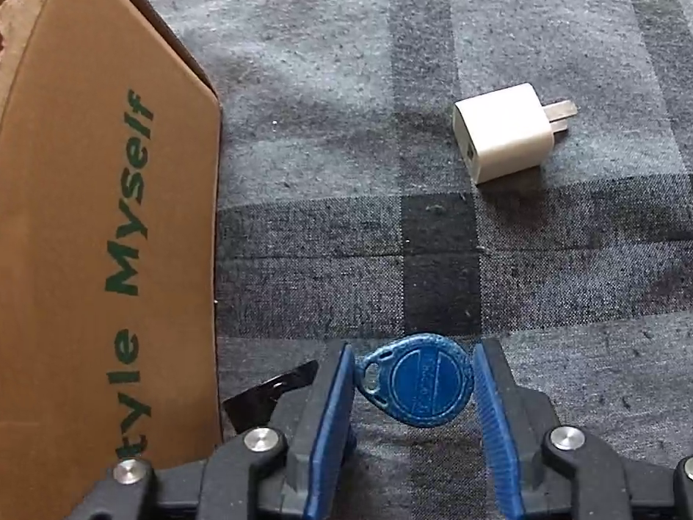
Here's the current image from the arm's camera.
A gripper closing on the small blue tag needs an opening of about 0.03 m.
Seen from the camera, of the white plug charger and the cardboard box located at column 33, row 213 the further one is the white plug charger.
